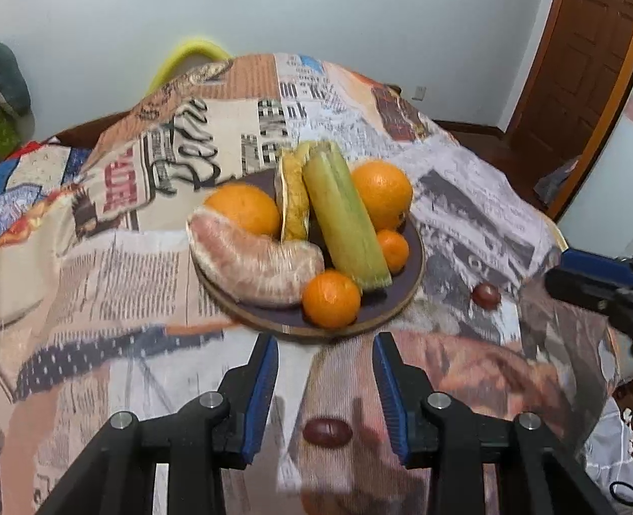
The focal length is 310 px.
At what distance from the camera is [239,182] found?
288 mm

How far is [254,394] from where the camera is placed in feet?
0.27

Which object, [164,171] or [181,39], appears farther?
[181,39]

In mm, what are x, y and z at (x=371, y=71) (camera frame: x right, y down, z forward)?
(292, -1010, 1449)

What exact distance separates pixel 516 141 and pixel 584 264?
230.6 cm

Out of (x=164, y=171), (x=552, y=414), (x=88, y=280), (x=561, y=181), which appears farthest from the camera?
(x=561, y=181)

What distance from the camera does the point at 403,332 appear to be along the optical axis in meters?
0.21

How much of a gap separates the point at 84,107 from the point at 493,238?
1.66m

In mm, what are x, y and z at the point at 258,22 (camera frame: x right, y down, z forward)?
(-272, -1060, 1089)

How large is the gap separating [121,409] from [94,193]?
9.63 inches

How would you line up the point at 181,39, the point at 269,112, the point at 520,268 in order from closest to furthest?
the point at 520,268 < the point at 269,112 < the point at 181,39

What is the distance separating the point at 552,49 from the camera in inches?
48.96

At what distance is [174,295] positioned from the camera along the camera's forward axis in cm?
20.9

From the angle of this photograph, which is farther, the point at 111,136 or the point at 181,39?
the point at 181,39

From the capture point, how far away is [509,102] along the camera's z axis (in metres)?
1.79

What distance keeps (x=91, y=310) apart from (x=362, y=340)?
0.20 m

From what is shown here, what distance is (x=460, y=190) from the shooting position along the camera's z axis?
0.36 meters

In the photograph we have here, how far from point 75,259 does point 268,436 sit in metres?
0.23

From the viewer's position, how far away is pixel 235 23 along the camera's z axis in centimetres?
106.0

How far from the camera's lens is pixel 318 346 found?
20.2 centimetres

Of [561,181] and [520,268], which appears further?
[561,181]

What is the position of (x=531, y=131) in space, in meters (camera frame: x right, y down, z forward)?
(1.510, -0.907, 1.671)

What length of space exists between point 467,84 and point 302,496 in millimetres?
2216
